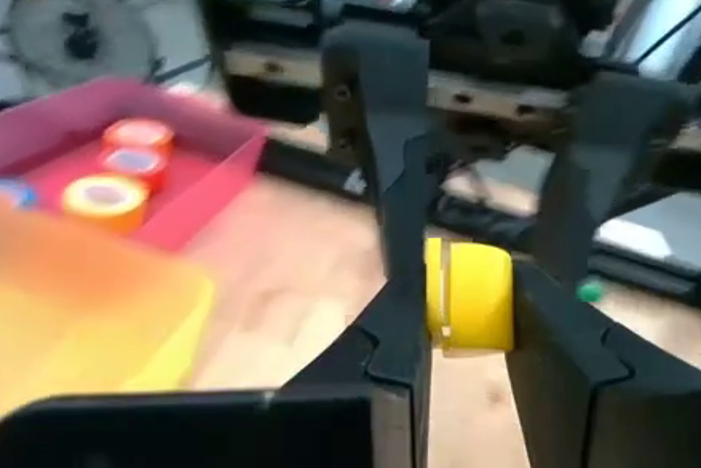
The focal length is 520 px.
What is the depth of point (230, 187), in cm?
51.3
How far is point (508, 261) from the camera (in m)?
0.092
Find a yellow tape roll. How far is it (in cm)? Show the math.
Position in the image: (468, 297)
Opposite edges: (469, 241), (469, 350)
Apparent span = 350 - 241 = 109 px
Physical span ≈ 1.8 cm
Distance from the camera = focal length * physical span / apparent span = 520 * 1.8 / 109 = 8.6 cm
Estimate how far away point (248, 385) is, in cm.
35.2
